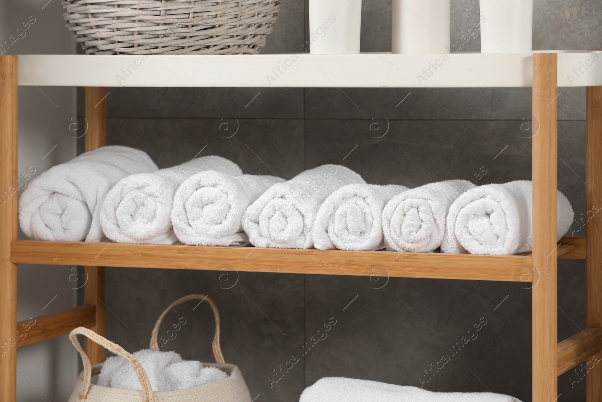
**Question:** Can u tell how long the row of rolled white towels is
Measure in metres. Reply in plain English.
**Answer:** Physically, the row of rolled white towels is about 0.69 m in length.

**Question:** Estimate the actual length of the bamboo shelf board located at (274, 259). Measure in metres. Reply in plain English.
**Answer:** The object referred to as the bamboo shelf board located at (274, 259) is roughly 0.63 m long.

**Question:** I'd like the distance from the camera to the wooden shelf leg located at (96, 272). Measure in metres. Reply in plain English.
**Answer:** The wooden shelf leg located at (96, 272) appears at a camera distance of 1.53 m.

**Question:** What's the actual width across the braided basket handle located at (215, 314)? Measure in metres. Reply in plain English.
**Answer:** A grasp on the braided basket handle located at (215, 314) requires a jaw opening of about 0.10 m.

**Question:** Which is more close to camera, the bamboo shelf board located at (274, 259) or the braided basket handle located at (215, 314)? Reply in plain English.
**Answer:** The nearer to the camera, of the bamboo shelf board located at (274, 259) and the braided basket handle located at (215, 314), is the bamboo shelf board.

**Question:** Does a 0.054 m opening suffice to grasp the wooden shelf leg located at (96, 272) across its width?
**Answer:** Yes.

